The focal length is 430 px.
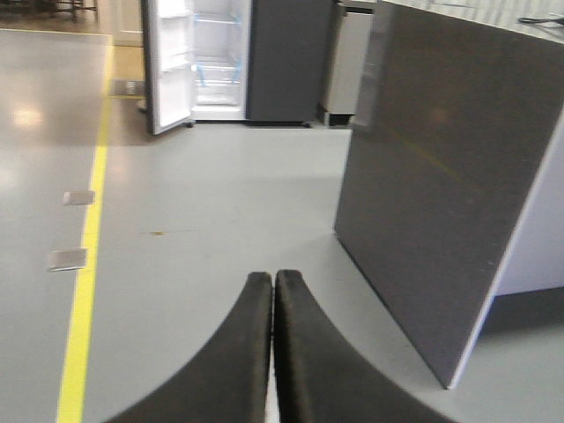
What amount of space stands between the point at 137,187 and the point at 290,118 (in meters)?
1.247

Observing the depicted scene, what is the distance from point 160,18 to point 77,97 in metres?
1.206

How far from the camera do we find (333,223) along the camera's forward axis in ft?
6.167

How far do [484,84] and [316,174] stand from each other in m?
1.326

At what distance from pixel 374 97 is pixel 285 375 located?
1.436 metres

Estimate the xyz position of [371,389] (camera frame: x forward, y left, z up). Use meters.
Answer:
(0.067, -0.015, -0.030)

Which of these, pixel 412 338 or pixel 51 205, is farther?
pixel 51 205

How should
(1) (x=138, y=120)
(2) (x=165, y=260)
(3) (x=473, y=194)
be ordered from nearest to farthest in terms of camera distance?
(3) (x=473, y=194) → (2) (x=165, y=260) → (1) (x=138, y=120)

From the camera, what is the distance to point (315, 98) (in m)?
2.879

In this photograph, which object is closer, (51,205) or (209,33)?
(51,205)

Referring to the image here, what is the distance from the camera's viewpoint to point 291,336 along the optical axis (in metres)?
0.086

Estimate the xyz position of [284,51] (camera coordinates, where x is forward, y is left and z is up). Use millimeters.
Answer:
(2675, -74, 862)

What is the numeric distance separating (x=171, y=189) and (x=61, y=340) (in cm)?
92.0

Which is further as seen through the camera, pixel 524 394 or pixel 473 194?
pixel 524 394

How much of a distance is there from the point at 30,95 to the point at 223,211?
194.6 cm

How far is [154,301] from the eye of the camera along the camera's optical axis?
137.9cm

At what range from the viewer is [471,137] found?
1049 millimetres

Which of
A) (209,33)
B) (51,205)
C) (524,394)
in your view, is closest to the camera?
(524,394)

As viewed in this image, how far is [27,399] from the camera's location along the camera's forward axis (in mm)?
1059

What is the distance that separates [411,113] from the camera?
126.3cm

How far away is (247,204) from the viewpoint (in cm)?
196.0

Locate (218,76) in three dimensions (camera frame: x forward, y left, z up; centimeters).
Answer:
(275.1, 34.0, 73.2)

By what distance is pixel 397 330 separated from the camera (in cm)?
137.3
